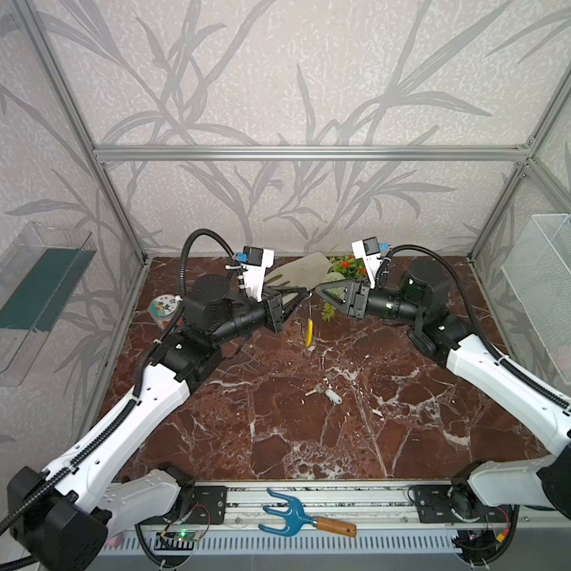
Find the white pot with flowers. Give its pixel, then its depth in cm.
(344, 267), 99.6 cm
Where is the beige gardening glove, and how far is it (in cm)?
(306, 270), 119.5 cm
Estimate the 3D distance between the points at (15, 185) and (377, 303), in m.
0.773
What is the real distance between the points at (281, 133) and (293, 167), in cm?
10.9
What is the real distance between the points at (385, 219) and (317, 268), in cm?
28.3
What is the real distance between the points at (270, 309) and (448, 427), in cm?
59.7
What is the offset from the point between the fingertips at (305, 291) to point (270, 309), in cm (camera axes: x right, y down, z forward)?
-6.0, 2.8, -8.7
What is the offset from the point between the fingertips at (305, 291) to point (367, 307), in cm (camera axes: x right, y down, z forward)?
11.2, 2.9, -2.8
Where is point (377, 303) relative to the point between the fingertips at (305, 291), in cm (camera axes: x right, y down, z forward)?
12.9, 2.1, -3.6
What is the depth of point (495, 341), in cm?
103.1
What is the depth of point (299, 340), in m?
1.024
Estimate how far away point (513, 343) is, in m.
1.072
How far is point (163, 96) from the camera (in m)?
0.875
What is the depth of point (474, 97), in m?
0.887
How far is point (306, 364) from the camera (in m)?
0.972
